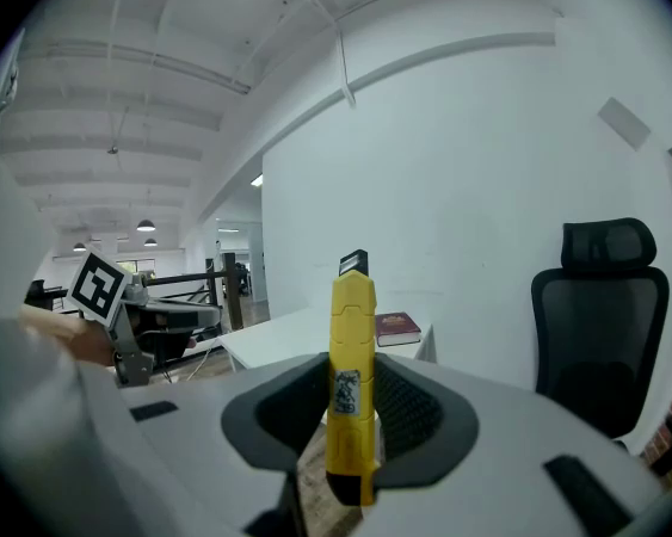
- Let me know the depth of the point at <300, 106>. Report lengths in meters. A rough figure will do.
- 1.09 m
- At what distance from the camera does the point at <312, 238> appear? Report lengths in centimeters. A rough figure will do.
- 116 cm
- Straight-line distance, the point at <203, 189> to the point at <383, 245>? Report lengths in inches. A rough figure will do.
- 150 in
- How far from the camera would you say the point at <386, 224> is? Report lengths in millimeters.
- 831 mm
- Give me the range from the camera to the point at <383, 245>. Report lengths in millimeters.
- 849 mm
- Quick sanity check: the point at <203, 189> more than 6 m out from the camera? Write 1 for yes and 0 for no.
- 0
